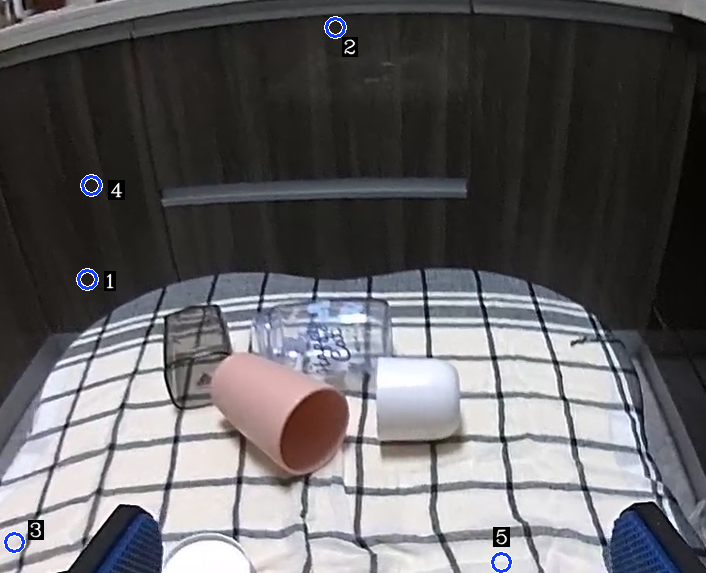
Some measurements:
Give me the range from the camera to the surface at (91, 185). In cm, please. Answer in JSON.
{"value_cm": 112.3}
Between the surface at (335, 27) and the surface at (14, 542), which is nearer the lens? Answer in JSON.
{"value": "surface at (14, 542)"}
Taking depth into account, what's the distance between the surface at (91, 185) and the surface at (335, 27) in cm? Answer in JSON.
{"value_cm": 57.6}
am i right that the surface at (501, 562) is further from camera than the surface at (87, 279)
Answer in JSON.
{"value": false}
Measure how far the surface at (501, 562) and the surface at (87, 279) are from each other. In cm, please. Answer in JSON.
{"value_cm": 114.1}
